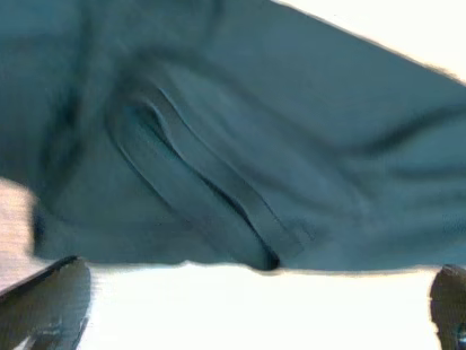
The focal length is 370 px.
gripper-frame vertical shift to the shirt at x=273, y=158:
Down 4.9cm.
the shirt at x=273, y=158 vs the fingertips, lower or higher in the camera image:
Higher.
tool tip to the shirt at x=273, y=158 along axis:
15.9cm.
